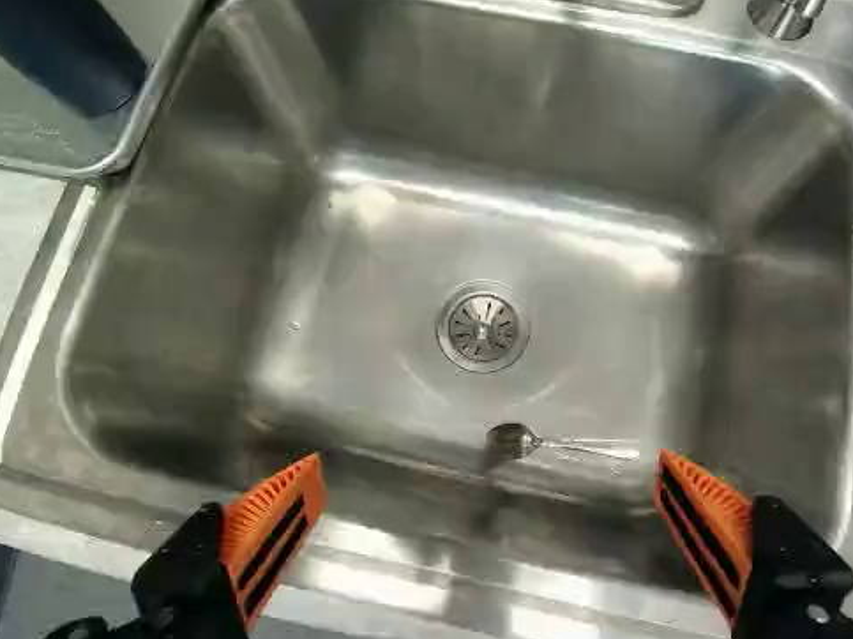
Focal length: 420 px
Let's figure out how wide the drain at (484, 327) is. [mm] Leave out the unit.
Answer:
104
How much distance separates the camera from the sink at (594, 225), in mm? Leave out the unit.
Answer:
510
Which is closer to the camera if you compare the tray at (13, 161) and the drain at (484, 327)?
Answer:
tray
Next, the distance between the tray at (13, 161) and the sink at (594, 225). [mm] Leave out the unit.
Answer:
533
